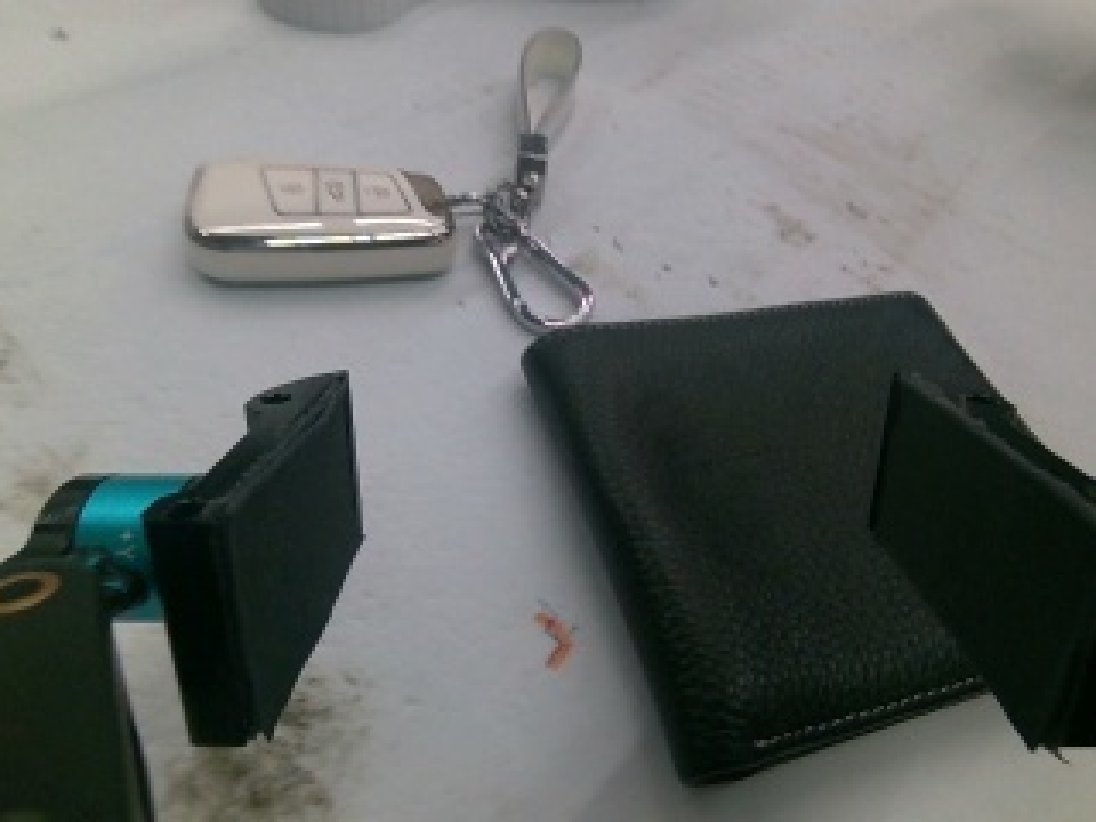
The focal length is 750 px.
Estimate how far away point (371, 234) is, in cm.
18.9
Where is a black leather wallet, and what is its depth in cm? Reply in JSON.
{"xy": [710, 412], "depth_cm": 16.6}
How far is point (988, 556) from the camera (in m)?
0.082
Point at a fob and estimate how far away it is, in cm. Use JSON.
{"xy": [292, 224], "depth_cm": 18.6}
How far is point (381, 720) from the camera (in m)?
0.129
